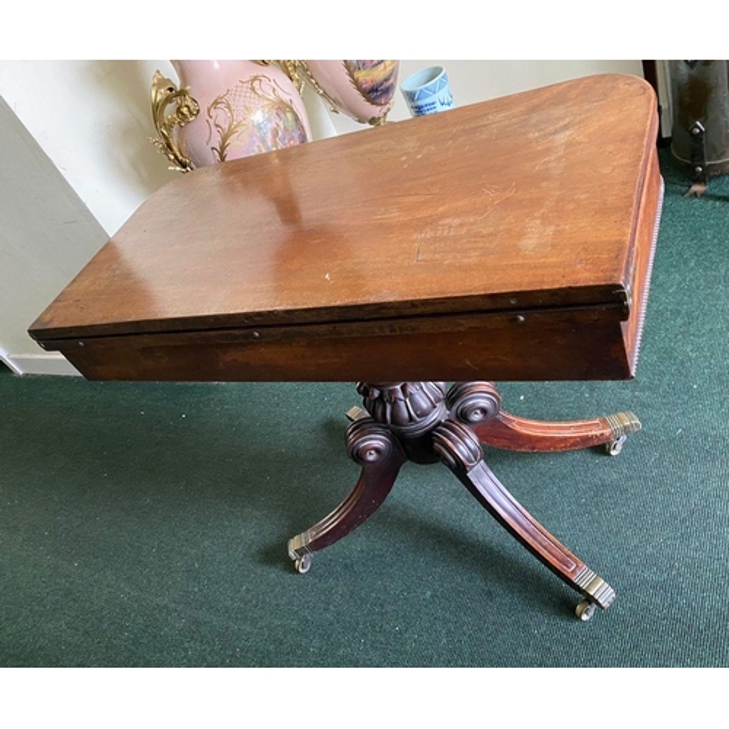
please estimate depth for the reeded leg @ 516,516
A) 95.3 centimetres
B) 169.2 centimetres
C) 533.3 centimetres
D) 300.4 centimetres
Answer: B
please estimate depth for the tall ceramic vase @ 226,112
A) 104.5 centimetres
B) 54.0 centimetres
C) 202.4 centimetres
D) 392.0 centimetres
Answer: C
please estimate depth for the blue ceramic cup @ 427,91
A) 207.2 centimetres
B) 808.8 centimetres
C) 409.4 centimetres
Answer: A
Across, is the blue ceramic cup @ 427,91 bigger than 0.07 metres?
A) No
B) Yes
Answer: B
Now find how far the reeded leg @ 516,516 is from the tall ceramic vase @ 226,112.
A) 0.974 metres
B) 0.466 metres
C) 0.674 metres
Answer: A
